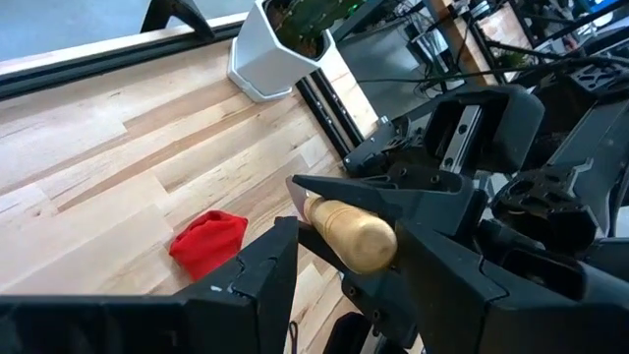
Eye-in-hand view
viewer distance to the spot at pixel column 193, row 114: 49.6 cm
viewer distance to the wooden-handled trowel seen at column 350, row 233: 9.3 cm
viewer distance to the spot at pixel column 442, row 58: 247.1 cm
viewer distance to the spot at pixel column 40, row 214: 35.1 cm
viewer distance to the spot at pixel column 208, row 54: 54.4 cm
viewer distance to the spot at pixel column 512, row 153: 15.9 cm
